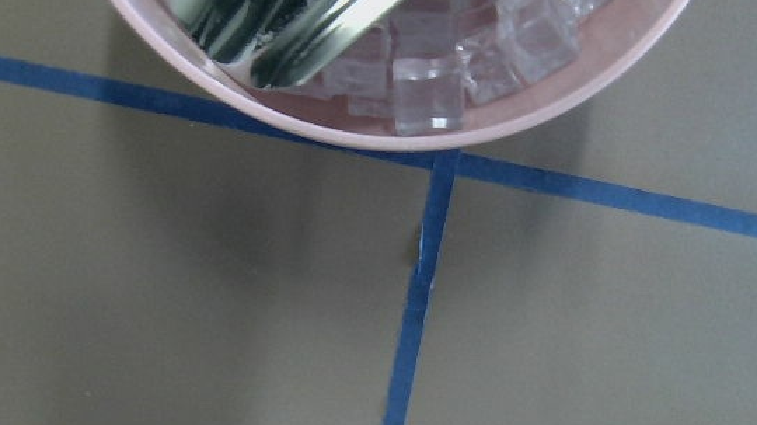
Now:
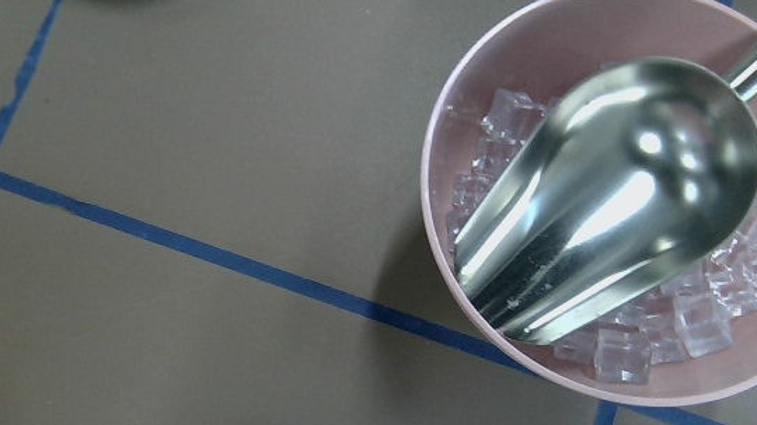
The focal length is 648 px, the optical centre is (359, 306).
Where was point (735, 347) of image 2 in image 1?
[583, 56]
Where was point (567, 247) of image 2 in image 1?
out of view
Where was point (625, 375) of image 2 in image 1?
[438, 122]
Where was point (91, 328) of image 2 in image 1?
out of view
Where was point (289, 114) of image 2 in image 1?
out of view
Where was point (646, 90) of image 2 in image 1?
out of view
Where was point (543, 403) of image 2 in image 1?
[357, 186]
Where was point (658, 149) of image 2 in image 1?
out of view
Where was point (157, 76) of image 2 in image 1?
out of view
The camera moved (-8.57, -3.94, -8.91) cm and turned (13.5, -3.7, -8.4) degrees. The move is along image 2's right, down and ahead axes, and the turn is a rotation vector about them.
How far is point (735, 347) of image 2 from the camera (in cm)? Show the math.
In image 1: (583, 56)
Lens distortion: small
With the camera's turn undone = (583, 56) rotated by (-13.5, 3.7, 8.4) degrees = (640, 252)
Shift in x = 640 - 735 = -95 px
Pixels from centre = 640 - 359 = 281 px
Depth = (focal length × move right - pixels from centre × move ahead) / shift = (648 × (-8.57) - 281 × (-8.91)) / (-95) = (-5553.36 - (-2503.71)) / (-95) = -3049.65 / (-95) = 32.1 cm
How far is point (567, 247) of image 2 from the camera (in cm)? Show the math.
In image 1: out of view, so can't triangulate
Depth ≈ 31.9 cm
